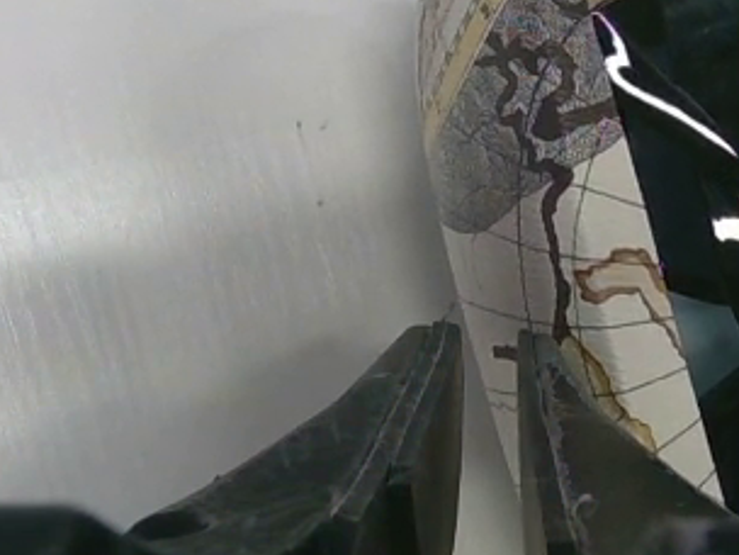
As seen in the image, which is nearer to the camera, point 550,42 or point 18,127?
point 550,42

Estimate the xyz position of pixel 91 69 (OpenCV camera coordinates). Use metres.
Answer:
(-0.052, -0.040, 0.189)

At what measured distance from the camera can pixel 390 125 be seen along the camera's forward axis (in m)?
0.205

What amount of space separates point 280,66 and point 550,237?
0.083 m

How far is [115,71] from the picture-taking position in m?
0.190

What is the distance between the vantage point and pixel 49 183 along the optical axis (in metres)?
0.186

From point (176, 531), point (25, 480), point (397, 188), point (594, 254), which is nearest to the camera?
point (176, 531)

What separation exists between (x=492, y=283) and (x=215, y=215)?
0.065 metres

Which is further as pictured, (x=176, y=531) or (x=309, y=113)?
(x=309, y=113)

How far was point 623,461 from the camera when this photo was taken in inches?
3.49

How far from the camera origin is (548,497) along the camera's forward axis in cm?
8.1

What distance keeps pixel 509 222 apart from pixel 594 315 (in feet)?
0.066

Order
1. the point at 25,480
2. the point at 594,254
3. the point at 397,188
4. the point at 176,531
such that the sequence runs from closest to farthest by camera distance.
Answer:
the point at 176,531 → the point at 594,254 → the point at 25,480 → the point at 397,188

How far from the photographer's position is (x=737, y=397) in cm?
15.7

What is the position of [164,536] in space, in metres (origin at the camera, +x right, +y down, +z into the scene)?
(-0.015, 0.019, 0.073)

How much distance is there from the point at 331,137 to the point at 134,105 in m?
0.039

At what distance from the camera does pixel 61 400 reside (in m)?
0.184

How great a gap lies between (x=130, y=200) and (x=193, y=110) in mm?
22

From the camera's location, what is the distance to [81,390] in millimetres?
185

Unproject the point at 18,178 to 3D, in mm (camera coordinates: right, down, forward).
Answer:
(-63, -18, 184)

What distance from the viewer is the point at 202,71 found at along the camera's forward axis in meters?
0.195

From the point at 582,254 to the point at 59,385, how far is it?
0.331ft
